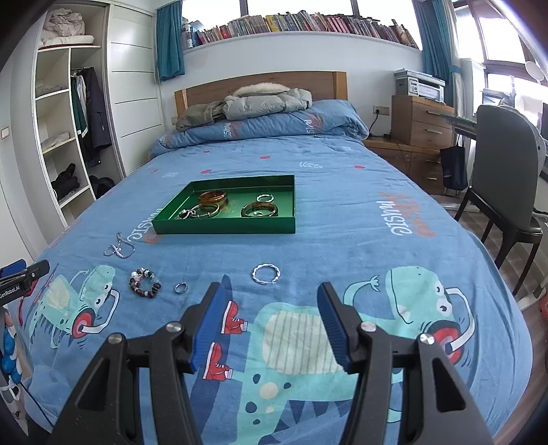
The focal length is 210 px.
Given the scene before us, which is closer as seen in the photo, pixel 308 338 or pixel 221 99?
pixel 308 338

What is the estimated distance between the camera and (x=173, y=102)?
163.1 cm

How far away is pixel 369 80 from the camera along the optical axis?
1.365m

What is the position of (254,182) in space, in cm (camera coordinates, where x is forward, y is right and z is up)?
(55.3, -4.4, 12.7)

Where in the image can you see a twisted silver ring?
(266, 274)

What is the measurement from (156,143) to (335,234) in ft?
4.961

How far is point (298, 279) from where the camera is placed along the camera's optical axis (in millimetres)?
284

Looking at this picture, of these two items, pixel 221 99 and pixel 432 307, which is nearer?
pixel 432 307

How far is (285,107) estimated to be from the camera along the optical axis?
1.209 metres

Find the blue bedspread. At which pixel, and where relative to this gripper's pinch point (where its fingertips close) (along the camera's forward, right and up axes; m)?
[343,219], offset (0.272, 0.141, 0.059)

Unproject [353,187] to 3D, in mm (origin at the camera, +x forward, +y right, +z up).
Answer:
(531, 221, 115)

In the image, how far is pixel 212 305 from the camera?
0.095m

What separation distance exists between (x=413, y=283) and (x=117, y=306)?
455mm

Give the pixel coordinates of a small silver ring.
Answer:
(264, 198)

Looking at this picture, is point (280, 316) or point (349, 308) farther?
point (280, 316)

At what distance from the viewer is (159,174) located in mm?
830

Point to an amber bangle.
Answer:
(212, 196)

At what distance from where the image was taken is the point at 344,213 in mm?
420

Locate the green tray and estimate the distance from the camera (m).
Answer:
(192, 228), 0.390 m

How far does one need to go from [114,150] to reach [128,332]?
5.298 feet

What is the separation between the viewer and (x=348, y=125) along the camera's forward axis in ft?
3.981

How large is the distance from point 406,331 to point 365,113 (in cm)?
192.7
